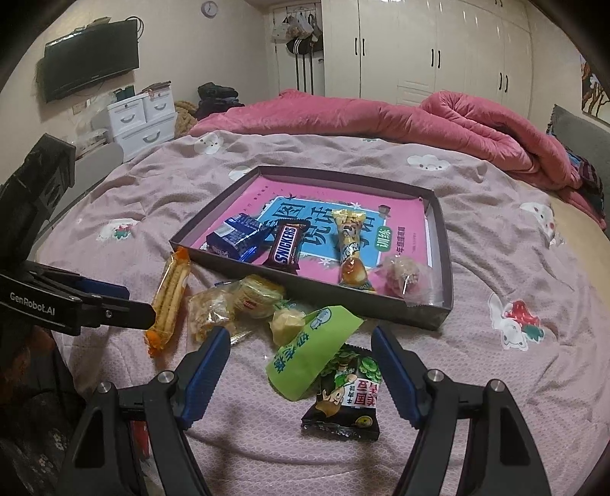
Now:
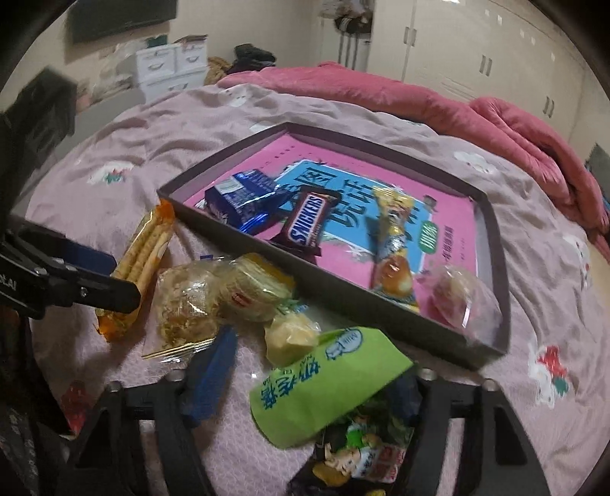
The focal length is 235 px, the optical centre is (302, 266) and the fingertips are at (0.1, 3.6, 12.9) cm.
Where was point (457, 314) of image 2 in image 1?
[401, 289]
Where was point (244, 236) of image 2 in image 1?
[243, 264]
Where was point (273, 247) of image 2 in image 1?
[265, 268]
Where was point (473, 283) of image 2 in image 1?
[415, 265]
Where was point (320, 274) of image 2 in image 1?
[300, 280]
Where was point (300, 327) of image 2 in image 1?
[292, 315]
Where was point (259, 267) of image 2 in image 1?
[258, 282]
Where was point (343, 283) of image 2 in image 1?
[315, 282]
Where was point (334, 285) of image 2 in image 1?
[310, 286]
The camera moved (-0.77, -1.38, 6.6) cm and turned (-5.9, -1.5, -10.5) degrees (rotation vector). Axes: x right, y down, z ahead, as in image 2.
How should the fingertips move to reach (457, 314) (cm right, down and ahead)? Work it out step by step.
Same point in image 1: (401, 289)
Lens distortion: too large to triangulate
Depth by eye: about 11.4 cm
Right of the camera: about 9.1 cm
Down from the camera: about 2.8 cm
From the fingertips = (right, down, depth) - fingertips = (9.1, 2.8, 11.4) - (0.1, 3.6, 12.9) = (9.0, -0.8, -1.5) cm
Between the fingers? no
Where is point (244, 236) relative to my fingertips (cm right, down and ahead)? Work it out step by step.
Same point in image 1: (243, 264)
Lens distortion: small
Without the rotation = (243, 264) rotated by (5.9, 1.5, 10.5) degrees = (253, 230)
Shift in x = 253 - 244 = 9 px, too small to triangulate
Depth by eye: about 14.5 cm
Right of the camera = (x - centre x) * depth / focal length = (244 - 302) * 14.5 / 235 = -3.6 cm
Down from the camera = (y - centre y) * depth / focal length = (236 - 266) * 14.5 / 235 = -1.9 cm
From the fingertips = (right, down, depth) - fingertips = (-3.6, -1.9, 14.5) - (0.1, 3.6, 12.9) = (-3.7, -5.5, 1.6) cm
Between the fingers? no
